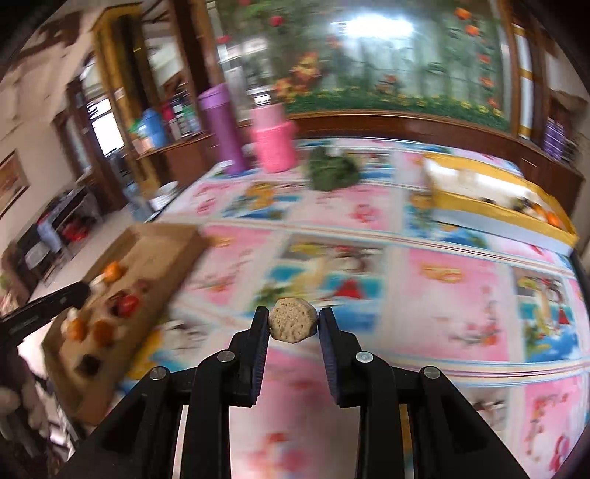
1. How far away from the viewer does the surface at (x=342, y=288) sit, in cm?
It's about 21.8 centimetres away.
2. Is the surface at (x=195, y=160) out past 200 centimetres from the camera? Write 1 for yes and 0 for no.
0
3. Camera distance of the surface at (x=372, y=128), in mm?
1013 millimetres from the camera.
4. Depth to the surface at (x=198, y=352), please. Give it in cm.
The camera is 19.1 centimetres from the surface at (x=198, y=352).
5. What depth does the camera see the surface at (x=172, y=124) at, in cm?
Looks like 142.8 centimetres.
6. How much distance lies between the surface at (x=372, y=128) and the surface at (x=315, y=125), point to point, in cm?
32.4 centimetres
